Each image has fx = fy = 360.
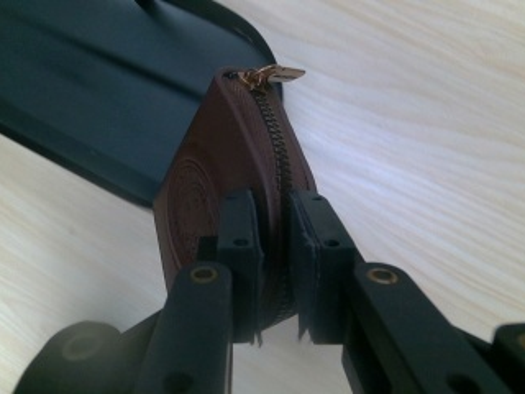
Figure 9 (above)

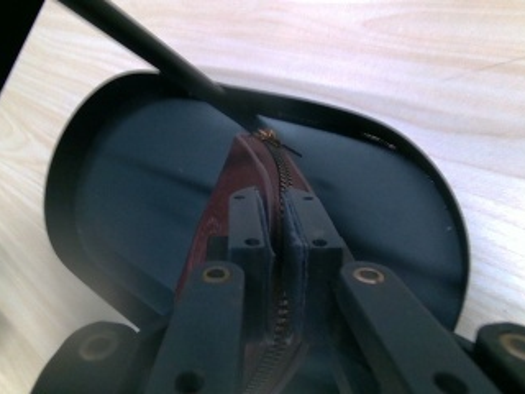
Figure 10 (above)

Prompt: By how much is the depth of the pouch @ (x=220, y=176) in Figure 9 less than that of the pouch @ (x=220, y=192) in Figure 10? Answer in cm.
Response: 2.1 centimeters

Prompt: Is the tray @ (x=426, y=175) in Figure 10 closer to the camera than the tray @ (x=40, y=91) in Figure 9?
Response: yes

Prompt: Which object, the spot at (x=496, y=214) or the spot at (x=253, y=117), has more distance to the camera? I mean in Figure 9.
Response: the spot at (x=496, y=214)

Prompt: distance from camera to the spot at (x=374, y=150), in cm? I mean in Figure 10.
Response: approximately 19.2 centimeters

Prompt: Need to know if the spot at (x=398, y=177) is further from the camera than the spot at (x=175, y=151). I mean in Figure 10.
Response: no

